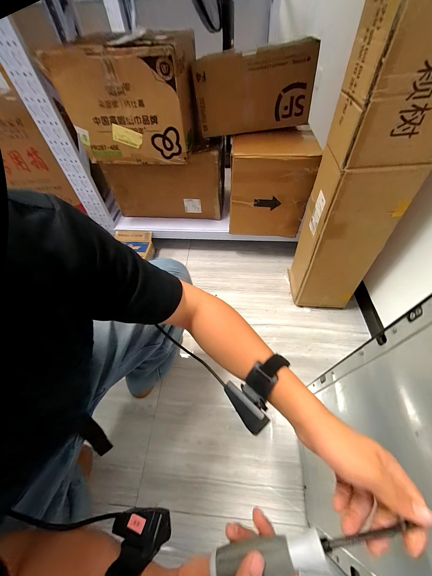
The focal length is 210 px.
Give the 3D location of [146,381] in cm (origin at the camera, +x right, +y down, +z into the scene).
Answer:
(-22.3, 29.9, 67.3)

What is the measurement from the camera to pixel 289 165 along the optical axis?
72.2 centimetres

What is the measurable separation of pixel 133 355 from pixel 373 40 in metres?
0.785

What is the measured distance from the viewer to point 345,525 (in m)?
0.219

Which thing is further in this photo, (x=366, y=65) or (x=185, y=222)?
(x=185, y=222)

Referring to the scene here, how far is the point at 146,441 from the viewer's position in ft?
2.091

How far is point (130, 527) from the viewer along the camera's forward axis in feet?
0.846

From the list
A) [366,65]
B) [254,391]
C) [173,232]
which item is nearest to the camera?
[254,391]

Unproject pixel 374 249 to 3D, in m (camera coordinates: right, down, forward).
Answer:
(0.486, -0.117, 0.647)

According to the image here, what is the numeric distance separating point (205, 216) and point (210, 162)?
9.98 inches

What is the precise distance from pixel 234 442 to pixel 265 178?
2.863 ft

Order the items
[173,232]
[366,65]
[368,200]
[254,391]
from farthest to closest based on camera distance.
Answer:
1. [173,232]
2. [368,200]
3. [366,65]
4. [254,391]

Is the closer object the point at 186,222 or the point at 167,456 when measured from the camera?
the point at 167,456

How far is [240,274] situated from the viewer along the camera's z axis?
1020mm

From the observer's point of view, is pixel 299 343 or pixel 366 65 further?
pixel 299 343

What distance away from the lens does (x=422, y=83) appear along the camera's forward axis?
14.75 inches

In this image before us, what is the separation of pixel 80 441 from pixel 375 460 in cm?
50.8

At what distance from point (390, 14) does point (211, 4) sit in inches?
58.02

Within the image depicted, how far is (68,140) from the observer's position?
754 millimetres

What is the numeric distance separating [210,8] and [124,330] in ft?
6.189

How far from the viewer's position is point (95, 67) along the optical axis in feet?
1.976

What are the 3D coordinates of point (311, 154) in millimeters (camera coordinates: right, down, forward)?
(313, -438, 691)

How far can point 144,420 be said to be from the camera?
667 millimetres
